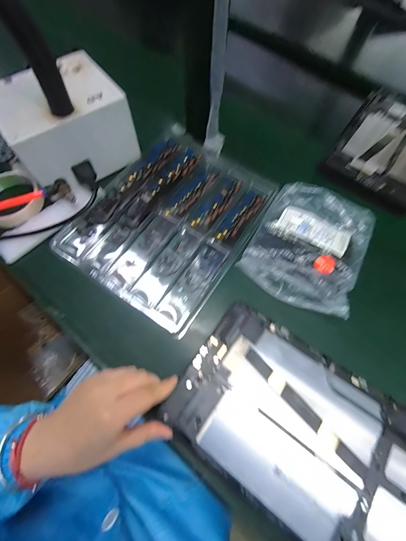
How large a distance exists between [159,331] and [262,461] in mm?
162

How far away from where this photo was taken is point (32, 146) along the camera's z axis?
1.031 ft

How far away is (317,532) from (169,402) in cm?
15.7

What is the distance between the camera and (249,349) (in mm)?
276

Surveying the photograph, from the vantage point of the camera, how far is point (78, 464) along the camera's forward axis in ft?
0.704

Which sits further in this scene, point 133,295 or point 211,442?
point 133,295

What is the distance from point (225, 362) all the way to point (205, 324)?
0.211 ft

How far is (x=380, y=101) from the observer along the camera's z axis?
48.5 centimetres

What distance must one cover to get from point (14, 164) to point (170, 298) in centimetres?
37.2

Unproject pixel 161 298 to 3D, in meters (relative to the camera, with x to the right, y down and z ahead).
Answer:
(-0.052, 0.036, 0.321)

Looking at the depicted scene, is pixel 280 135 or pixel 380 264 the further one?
pixel 280 135

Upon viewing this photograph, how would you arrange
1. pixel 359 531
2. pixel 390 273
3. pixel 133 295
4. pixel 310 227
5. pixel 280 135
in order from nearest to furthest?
pixel 359 531 < pixel 133 295 < pixel 310 227 < pixel 390 273 < pixel 280 135

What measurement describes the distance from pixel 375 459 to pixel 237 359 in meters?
0.147

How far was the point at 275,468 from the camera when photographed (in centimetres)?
22.9

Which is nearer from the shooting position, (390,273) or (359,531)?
(359,531)

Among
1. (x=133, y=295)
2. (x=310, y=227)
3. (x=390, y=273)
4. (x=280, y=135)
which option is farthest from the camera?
(x=280, y=135)

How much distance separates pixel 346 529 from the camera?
0.208m

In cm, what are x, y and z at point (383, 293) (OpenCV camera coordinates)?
(43.6, 5.5, 61.8)

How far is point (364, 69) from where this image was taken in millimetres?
917

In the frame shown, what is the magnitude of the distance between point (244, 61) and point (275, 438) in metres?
0.987

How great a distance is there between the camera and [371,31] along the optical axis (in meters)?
0.834

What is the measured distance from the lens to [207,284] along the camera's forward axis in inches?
13.21

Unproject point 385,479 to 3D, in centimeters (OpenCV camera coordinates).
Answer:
(15.8, 18.1, 22.2)
